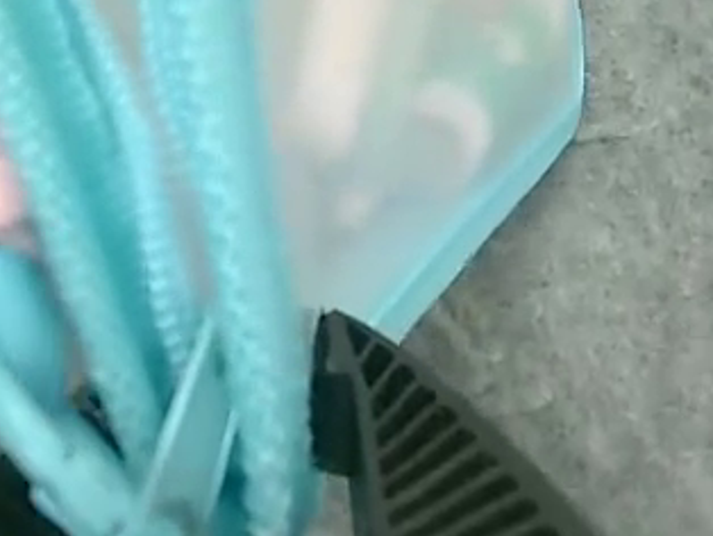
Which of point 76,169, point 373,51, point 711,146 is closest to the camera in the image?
point 76,169

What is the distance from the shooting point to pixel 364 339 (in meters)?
0.130

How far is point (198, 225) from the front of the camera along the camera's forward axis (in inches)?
4.00

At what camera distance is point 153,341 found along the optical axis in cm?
10.3

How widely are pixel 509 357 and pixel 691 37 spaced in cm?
10.0

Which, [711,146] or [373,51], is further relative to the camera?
[711,146]

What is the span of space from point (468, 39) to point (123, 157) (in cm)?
15.7

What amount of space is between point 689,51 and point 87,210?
21.1cm

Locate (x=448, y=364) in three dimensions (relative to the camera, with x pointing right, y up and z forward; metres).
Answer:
(0.021, -0.022, 0.236)

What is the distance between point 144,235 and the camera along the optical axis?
0.328 ft

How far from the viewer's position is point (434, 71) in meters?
0.236

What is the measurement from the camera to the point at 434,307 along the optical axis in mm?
234

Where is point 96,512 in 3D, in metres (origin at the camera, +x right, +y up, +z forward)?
(-0.022, -0.021, 0.090)

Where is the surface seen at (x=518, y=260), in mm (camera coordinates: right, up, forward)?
(39, 2, 245)

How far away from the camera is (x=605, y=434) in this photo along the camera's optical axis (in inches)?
9.76

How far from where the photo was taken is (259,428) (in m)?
0.110

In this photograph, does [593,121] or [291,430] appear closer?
[291,430]

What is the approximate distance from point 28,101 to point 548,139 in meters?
0.177

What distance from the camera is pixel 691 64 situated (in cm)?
26.6

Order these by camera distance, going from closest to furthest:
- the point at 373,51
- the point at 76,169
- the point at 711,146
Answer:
the point at 76,169 < the point at 373,51 < the point at 711,146

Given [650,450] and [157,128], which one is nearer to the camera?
[157,128]

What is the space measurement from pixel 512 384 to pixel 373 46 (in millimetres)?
85

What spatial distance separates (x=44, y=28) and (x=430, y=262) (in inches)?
6.00
